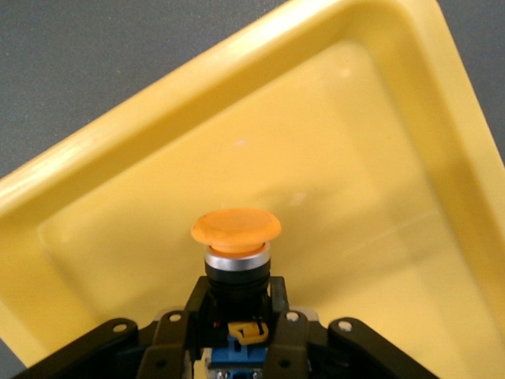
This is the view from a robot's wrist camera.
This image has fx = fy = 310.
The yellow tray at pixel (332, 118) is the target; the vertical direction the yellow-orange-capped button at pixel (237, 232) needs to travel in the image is up.
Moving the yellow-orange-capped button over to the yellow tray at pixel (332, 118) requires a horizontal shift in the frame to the right.
